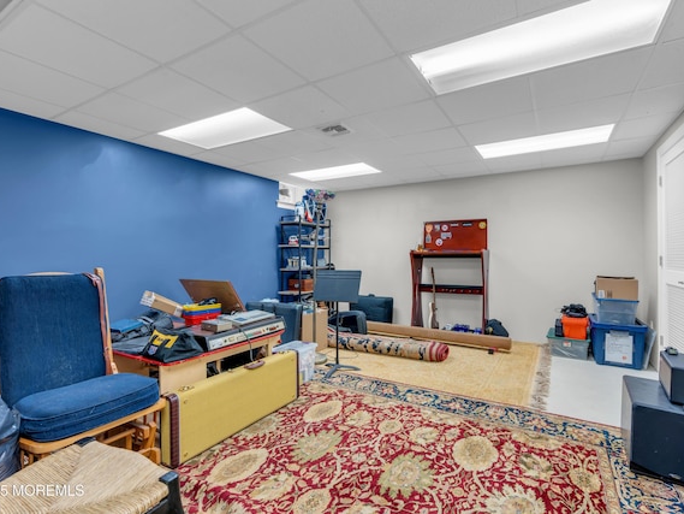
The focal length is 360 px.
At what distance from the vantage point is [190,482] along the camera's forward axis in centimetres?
204

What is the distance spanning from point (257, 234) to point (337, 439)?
3.66 m

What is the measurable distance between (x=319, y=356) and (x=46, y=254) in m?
2.88

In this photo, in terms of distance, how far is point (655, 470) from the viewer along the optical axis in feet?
6.53

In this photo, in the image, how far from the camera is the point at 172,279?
14.1 feet

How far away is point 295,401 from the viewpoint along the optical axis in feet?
10.2

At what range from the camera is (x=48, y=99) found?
2830 mm

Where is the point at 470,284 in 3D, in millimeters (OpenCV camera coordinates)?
(2021, 434, 5572)

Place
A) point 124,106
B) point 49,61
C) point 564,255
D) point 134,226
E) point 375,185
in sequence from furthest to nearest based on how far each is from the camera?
point 375,185, point 564,255, point 134,226, point 124,106, point 49,61

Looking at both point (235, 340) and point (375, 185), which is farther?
point (375, 185)

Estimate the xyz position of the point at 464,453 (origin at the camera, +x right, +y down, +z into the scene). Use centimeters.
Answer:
(79, 126, 229)

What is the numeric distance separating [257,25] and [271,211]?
3.93 metres

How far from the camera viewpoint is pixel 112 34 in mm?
2021

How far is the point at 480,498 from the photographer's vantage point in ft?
6.16

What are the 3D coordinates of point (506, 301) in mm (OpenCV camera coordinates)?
(2479, 669, 5328)

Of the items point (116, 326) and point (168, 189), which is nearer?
point (116, 326)

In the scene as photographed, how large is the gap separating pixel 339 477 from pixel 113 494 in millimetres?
1244

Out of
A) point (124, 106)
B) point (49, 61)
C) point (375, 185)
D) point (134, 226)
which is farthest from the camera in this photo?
point (375, 185)

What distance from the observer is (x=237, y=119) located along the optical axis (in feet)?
11.5

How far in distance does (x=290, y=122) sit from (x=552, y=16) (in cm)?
214

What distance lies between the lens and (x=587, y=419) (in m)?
2.74

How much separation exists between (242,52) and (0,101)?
2205mm
